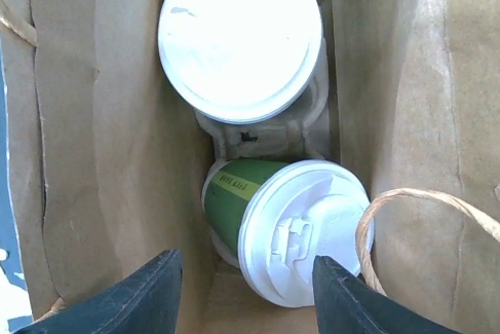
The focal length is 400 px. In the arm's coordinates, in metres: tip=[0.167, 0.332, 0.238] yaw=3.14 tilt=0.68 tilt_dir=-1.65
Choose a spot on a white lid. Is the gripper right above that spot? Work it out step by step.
White lid: pixel (241, 30)
Where the gripper would land: (240, 224)
Offset right in the image: about 0.002 m
Offset up in the image: about 0.101 m
Image right, in the arm's axes = (cos(yaw), sin(yaw)) = (cos(3.14), sin(3.14)) = (-1.000, 0.002)
Image up, in the arm's axes = (-sin(yaw), cos(yaw)) = (-0.002, -1.000)
Move = offset right * image right + offset up * image up = 0.002 * (-1.000, 0.002) + 0.101 * (-0.002, -1.000) = (-0.002, -0.101) m
Target = tip + move = (0.167, 0.332) + (-0.002, -0.101) = (0.165, 0.231) m
Length of the move = sqrt((-0.002)^2 + (-0.101)^2) = 0.101 m
Lined up (within 0.02 m)? 0.101 >= 0.02, so no
